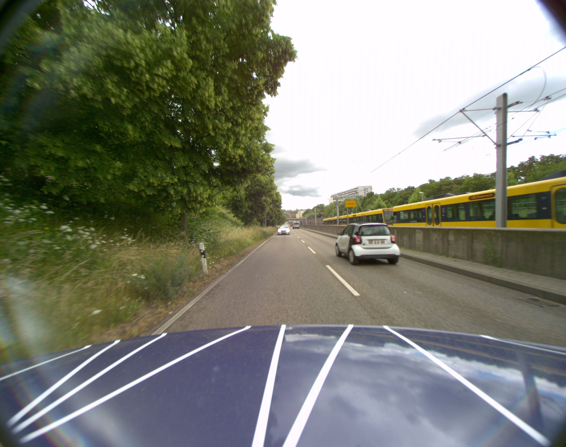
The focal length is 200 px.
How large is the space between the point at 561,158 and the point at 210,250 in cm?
6027

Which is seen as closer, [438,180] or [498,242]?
[498,242]

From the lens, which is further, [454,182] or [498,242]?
[454,182]

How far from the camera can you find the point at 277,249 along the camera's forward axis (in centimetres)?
1297

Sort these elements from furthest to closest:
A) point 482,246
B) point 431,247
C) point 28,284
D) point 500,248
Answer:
point 431,247, point 482,246, point 500,248, point 28,284

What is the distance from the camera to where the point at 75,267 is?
4.37 metres

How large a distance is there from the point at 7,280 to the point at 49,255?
101cm

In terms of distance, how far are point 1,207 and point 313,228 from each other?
140ft

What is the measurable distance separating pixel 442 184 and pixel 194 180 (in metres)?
69.6

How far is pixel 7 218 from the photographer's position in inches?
182

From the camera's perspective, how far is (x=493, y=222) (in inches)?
423

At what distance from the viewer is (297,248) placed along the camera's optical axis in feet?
43.6

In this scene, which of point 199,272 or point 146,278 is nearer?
point 146,278

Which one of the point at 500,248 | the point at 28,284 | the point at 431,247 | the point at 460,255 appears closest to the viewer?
the point at 28,284

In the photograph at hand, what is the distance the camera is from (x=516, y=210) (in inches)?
435

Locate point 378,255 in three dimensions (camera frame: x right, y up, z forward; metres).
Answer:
(2.72, -0.84, 5.69)

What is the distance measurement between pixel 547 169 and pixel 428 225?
37249 millimetres

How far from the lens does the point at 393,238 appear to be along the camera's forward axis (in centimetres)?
569

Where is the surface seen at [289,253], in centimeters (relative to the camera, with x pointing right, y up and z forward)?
(32, -157, 1124)

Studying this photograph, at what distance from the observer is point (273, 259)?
949cm

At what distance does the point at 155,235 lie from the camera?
821cm

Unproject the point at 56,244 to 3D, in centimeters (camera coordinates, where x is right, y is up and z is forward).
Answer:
(-485, -40, 424)

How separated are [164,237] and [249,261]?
3615mm
